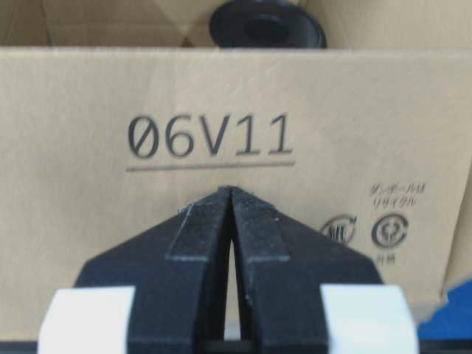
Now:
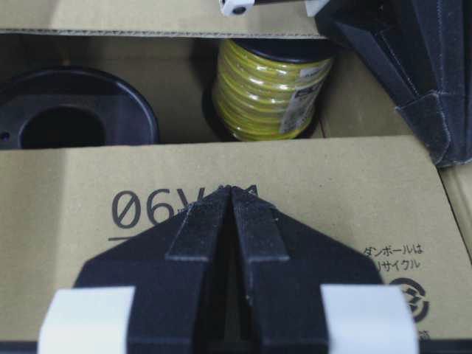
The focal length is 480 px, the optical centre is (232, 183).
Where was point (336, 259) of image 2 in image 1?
on the gripper
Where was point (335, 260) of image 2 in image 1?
on the gripper
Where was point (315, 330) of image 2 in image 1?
on the gripper
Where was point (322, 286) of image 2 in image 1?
on the gripper
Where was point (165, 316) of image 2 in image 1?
on the gripper
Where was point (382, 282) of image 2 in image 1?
on the gripper
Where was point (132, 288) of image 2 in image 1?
on the gripper
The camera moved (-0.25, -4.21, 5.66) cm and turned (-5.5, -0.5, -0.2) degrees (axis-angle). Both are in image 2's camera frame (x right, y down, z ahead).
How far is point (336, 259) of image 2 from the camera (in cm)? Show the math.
In image 1: it moves with the camera, so can't triangulate
Depth ≈ 9.7 cm
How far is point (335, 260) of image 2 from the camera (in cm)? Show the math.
In image 1: it moves with the camera, so can't triangulate
Depth ≈ 9.6 cm
